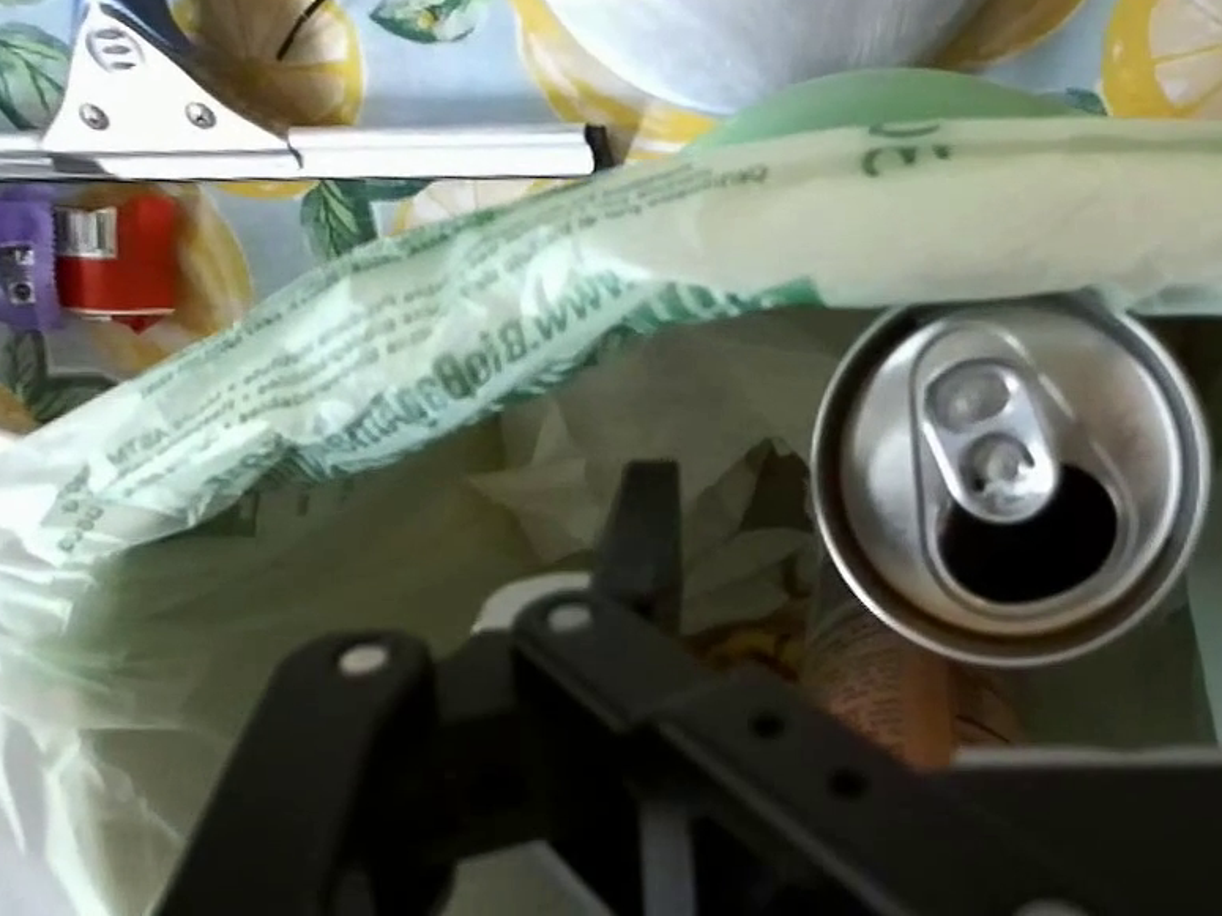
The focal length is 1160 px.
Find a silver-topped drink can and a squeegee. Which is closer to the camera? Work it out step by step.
Silver-topped drink can: at (1102, 410), depth ≈ 15.5 cm
Squeegee: at (174, 153), depth ≈ 37.4 cm
Depths: 15.5 < 37.4
Closer to the camera: silver-topped drink can
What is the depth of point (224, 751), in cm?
20.1
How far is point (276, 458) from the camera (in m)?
0.178
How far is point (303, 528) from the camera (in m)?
0.217
